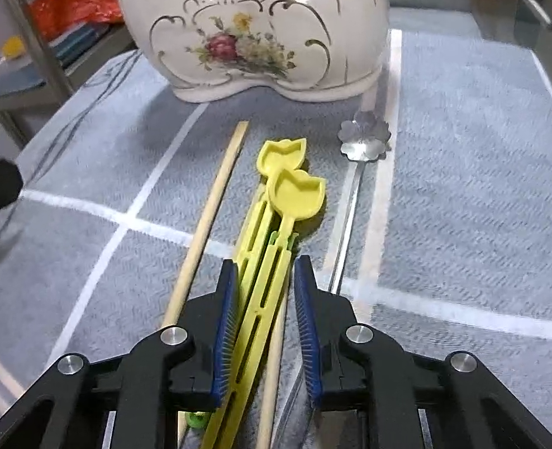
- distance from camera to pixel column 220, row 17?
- I'd say 16.6 centimeters.
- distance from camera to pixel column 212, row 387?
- I'd say 6.8 centimeters.
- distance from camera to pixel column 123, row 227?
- I'd say 17.5 centimeters.
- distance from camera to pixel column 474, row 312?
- I'd say 11.2 centimeters.
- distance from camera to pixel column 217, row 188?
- I'd say 17.6 centimeters.
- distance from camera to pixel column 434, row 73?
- I'd say 19.5 centimeters.
